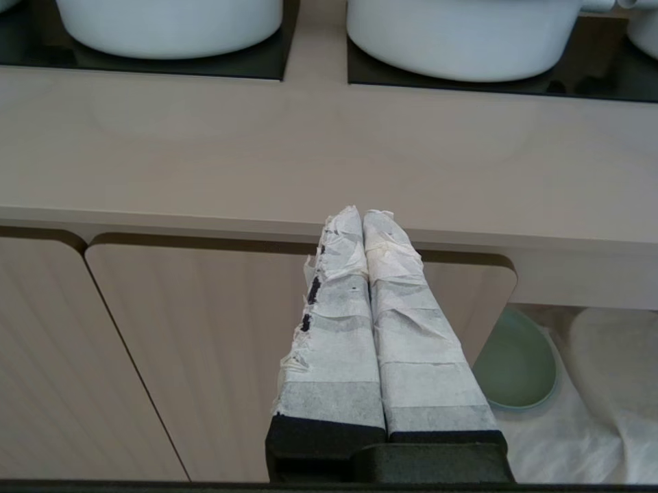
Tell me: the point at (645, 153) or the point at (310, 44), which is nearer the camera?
the point at (645, 153)

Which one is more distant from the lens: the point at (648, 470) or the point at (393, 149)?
the point at (648, 470)

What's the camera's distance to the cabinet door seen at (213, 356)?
20.1 inches

